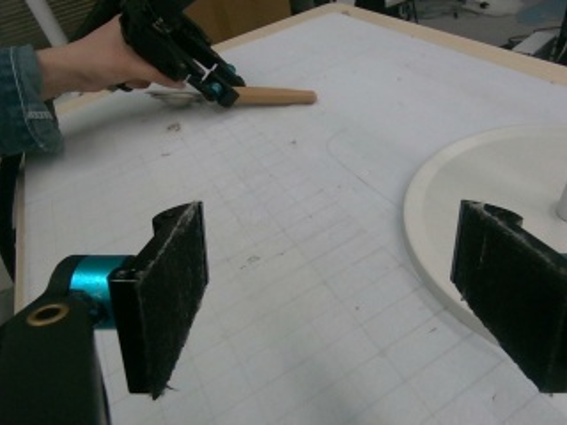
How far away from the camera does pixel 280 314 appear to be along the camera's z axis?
0.793 feet

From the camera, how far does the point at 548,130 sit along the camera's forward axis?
30.1cm

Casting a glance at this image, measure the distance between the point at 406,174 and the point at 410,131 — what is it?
6.3cm

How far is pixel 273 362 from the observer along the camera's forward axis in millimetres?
220

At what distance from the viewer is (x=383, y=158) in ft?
1.098

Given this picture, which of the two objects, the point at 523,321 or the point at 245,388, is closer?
the point at 523,321

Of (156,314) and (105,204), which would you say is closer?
(156,314)

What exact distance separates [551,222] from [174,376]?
250 millimetres

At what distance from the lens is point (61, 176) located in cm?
41.7

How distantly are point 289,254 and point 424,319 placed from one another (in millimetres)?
100

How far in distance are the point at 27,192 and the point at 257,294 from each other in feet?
0.991

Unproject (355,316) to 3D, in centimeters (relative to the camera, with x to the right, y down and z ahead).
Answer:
(4.3, 6.2, 23.1)

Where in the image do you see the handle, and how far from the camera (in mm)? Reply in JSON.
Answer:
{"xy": [273, 96], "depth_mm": 426}

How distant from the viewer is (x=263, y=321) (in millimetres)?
241

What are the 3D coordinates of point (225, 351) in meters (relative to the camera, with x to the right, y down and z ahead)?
(-0.034, 0.083, 0.230)

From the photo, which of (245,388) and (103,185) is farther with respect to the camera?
(103,185)

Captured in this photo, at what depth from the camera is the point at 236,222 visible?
311mm

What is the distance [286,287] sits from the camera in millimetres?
256
